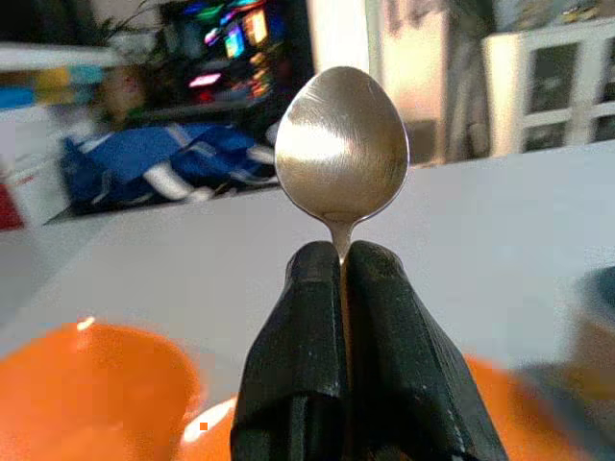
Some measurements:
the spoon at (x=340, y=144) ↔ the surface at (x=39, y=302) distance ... 18.2 inches
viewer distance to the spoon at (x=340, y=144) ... 4.9 inches
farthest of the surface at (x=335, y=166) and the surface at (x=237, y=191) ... the surface at (x=237, y=191)
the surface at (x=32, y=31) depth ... 32.6 inches
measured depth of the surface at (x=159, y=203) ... 30.0 inches
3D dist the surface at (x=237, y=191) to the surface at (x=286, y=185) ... 26.3 inches
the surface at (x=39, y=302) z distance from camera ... 17.4 inches
